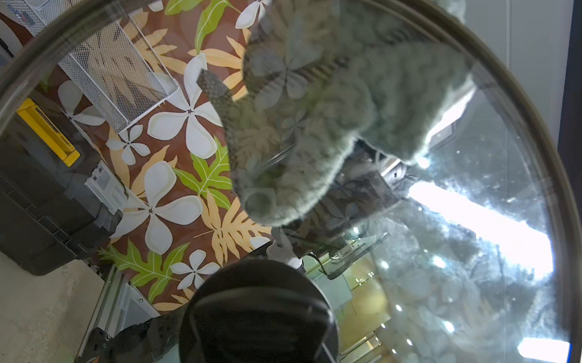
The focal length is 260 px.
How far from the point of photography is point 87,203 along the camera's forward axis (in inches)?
17.35

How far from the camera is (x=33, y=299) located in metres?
0.420

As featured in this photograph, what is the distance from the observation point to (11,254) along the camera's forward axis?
1.365 feet

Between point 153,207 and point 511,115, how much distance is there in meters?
0.725

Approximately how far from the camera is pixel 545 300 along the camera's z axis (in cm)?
19.9

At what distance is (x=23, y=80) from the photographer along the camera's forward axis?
0.334 feet

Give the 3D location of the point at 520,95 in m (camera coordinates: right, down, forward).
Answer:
(0.092, -0.032, 0.120)

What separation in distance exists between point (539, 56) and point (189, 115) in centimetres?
196.8

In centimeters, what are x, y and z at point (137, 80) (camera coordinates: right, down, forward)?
(-35.5, -21.7, 57.3)

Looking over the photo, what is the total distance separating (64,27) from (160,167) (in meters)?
0.597

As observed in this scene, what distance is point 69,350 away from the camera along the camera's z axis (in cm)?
43.6

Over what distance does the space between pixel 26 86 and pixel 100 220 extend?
0.444 m

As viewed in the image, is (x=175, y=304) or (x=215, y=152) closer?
(x=215, y=152)

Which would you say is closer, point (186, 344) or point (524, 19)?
point (186, 344)

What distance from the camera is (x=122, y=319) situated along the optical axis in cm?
60.3

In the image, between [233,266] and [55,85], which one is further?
[55,85]

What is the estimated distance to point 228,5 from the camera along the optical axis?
0.597m

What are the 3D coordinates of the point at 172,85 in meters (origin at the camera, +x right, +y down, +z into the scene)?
(-0.284, -0.214, 0.601)

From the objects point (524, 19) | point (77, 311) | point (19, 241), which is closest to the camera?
point (19, 241)

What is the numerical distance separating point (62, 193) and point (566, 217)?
59.1 cm

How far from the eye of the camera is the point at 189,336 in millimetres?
72

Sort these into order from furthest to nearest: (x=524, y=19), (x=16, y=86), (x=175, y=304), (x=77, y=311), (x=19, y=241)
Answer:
(x=524, y=19) → (x=175, y=304) → (x=77, y=311) → (x=19, y=241) → (x=16, y=86)

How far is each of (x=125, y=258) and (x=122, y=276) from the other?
54 millimetres
